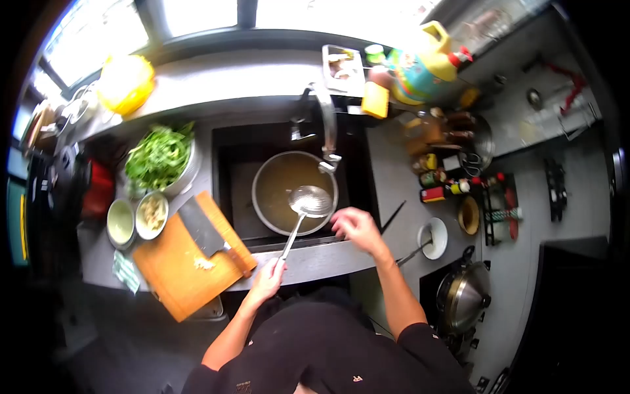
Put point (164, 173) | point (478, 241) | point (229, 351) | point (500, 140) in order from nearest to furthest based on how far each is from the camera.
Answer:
point (229, 351) → point (164, 173) → point (500, 140) → point (478, 241)

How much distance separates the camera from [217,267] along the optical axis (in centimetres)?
55.9

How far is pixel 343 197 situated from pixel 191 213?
67.4 centimetres

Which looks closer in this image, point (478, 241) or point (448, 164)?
point (448, 164)

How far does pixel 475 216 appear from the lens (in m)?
0.87

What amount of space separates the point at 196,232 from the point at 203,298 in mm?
226

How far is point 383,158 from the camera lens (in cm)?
78.2

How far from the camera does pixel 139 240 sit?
0.50 meters

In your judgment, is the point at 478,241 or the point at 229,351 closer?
the point at 229,351

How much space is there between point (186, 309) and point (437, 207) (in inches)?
43.73

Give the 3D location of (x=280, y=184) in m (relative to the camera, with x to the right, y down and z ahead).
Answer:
(-0.138, -0.055, 0.750)

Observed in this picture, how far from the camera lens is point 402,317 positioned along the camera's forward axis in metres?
0.37

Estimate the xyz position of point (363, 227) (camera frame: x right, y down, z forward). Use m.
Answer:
(0.107, 0.063, 0.453)

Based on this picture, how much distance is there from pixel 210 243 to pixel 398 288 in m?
0.55

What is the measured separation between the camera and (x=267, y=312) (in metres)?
0.49

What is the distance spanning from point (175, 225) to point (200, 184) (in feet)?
0.54

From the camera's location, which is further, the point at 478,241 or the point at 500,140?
the point at 478,241

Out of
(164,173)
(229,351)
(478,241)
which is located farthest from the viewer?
(478,241)

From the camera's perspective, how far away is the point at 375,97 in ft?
1.77

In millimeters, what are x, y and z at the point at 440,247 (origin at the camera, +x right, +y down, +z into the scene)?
(543, 212, 753)

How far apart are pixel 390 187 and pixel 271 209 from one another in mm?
473

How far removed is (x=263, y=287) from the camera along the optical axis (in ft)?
1.48

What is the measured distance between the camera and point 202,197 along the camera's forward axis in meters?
0.58
